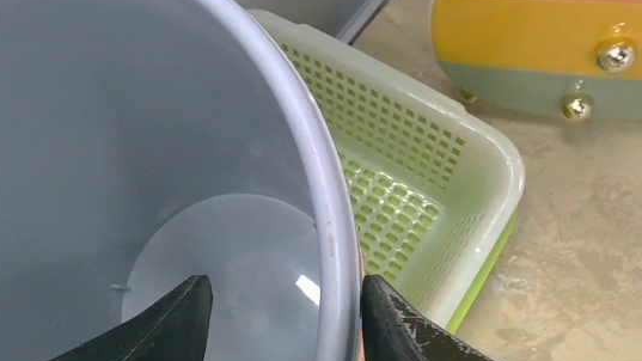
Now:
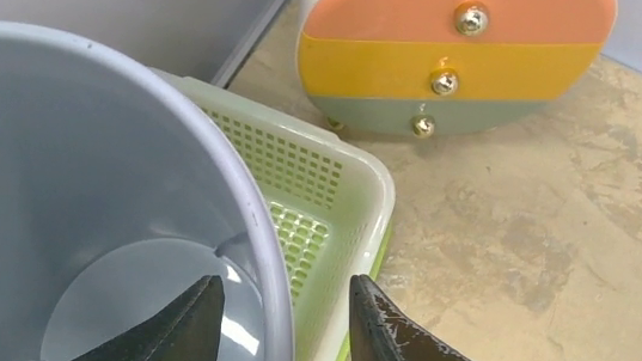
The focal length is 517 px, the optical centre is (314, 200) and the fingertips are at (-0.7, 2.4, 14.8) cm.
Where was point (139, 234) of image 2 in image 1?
[234, 187]
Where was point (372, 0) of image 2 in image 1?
out of view
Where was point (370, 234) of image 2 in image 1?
[486, 226]
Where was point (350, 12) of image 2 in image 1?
out of view
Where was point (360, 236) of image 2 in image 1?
[474, 225]
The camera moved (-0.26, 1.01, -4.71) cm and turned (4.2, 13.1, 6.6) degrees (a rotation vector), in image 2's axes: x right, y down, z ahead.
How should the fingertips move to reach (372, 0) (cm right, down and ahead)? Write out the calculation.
Match in image 1: out of view, so can't triangulate
Depth by eye ≈ 33.0 cm
Right of the camera = (x − centre x) × depth ÷ focal length = (372 − 314) × 33.0 ÷ 517 = 3.7 cm
Down from the camera = (y − centre y) × depth ÷ focal length = (0 − 200) × 33.0 ÷ 517 = -12.8 cm
From the fingertips = (right, down, depth) − fingertips = (3.7, -12.8, 33.0) − (-0.7, 2.4, 14.8) = (4.4, -15.2, 18.2) cm
Between the fingers? no
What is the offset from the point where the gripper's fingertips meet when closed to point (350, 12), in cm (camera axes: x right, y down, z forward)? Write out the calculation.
Match in image 1: out of view, so can't triangulate
Depth by eye ≈ 34.2 cm
Right of the camera = (x − centre x) × depth ÷ focal length = (350 − 314) × 34.2 ÷ 517 = 2.4 cm
Down from the camera = (y − centre y) × depth ÷ focal length = (12 − 200) × 34.2 ÷ 517 = -12.4 cm
From the fingertips = (right, down, depth) − fingertips = (2.4, -12.4, 34.2) − (-0.7, 2.4, 14.8) = (3.1, -14.8, 19.4) cm
Between the fingers? no
